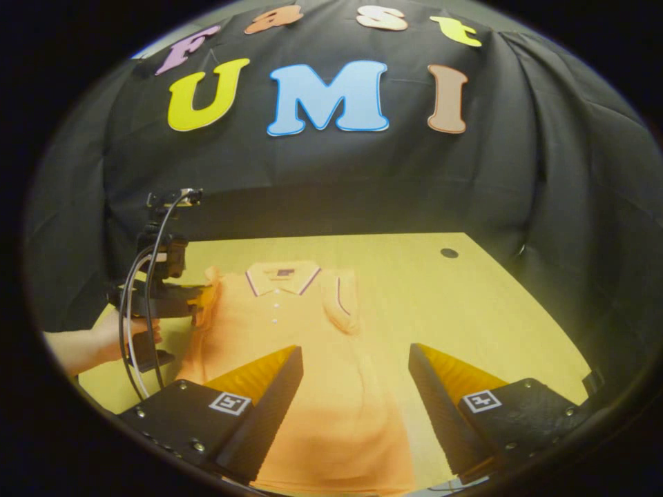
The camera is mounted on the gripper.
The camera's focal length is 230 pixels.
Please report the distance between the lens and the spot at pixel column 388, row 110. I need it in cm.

About 50.1 centimeters.

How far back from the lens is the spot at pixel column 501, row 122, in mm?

Its depth is about 468 millimeters.

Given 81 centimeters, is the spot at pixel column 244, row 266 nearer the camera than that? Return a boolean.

True

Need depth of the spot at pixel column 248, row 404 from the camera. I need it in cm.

Close to 6.4 centimeters.

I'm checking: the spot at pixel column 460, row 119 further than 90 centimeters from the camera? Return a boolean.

False

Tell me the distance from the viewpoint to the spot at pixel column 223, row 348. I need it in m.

Roughly 0.300 meters from the viewpoint.

